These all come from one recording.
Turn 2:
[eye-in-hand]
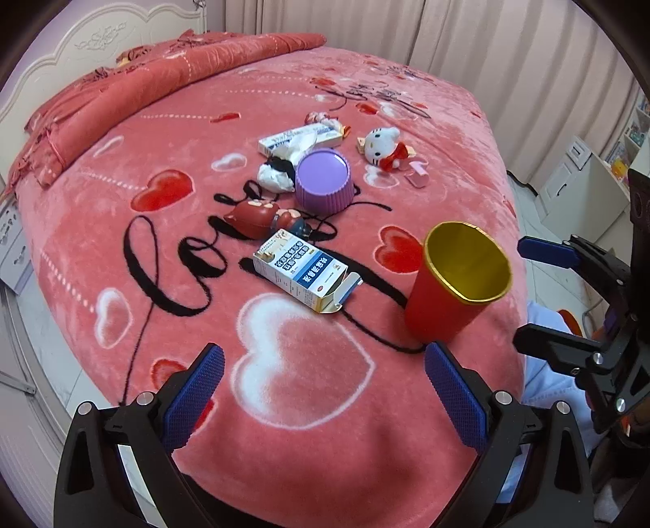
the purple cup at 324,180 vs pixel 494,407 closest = Pixel 494,407.
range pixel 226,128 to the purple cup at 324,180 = 27.0 cm.
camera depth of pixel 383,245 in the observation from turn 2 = 24.2 cm.
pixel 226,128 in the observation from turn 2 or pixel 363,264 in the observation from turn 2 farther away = Pixel 226,128 in the observation from turn 2.
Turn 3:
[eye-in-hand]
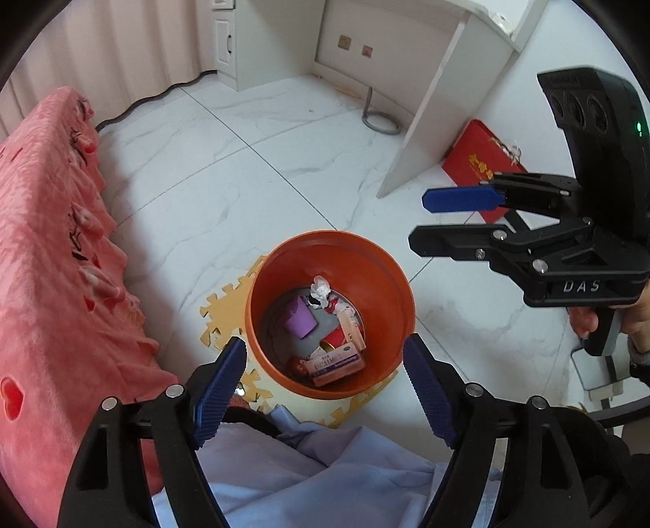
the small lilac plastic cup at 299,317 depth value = 54.1 cm.
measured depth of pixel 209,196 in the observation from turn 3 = 75.4 cm.
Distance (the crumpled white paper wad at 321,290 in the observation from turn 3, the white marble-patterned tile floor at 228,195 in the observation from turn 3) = 50.1 cm.
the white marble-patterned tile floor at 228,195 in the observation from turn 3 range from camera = 76.7 cm.
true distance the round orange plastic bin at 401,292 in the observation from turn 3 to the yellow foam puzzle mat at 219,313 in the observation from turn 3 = 42.5 cm.
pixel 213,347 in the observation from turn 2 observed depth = 10.3 cm.
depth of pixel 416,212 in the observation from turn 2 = 27.1 cm.
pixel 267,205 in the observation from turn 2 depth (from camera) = 21.5 cm.
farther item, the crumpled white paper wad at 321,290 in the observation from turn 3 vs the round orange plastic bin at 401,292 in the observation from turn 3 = The crumpled white paper wad.
